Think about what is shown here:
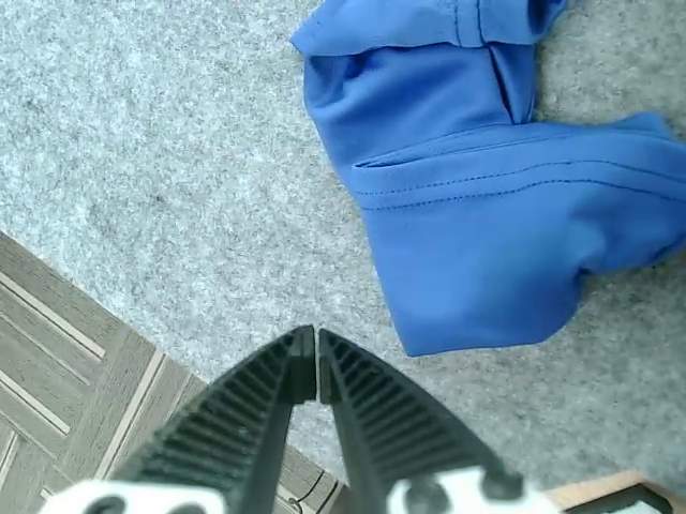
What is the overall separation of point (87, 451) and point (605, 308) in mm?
1280

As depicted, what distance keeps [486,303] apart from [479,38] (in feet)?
0.319

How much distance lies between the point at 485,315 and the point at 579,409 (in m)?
0.078

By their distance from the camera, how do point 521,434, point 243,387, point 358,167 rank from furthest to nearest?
point 521,434, point 358,167, point 243,387

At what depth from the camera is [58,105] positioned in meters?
0.292

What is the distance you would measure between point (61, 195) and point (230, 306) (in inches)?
5.11

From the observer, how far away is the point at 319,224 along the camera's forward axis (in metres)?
0.250

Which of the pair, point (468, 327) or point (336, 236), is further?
point (336, 236)

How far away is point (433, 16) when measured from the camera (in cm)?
17.2

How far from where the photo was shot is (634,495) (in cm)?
21.7

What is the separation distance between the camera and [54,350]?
3.853 feet

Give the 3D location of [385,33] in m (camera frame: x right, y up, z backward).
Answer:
(0.017, 0.084, -0.182)

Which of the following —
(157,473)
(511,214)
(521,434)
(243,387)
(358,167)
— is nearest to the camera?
(157,473)

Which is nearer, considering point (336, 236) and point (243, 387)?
point (243, 387)

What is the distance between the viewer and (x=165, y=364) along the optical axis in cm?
109.4

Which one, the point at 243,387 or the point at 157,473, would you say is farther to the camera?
the point at 243,387

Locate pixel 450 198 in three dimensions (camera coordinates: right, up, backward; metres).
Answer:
(0.043, 0.023, -0.191)

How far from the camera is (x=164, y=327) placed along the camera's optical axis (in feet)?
0.930

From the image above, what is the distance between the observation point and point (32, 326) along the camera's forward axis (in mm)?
1189

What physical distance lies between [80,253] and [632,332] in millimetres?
299

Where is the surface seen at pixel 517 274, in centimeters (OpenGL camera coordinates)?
(6.4, -0.6, -17.5)

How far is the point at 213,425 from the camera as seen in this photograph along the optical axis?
0.094 metres

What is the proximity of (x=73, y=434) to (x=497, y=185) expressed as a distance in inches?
51.27
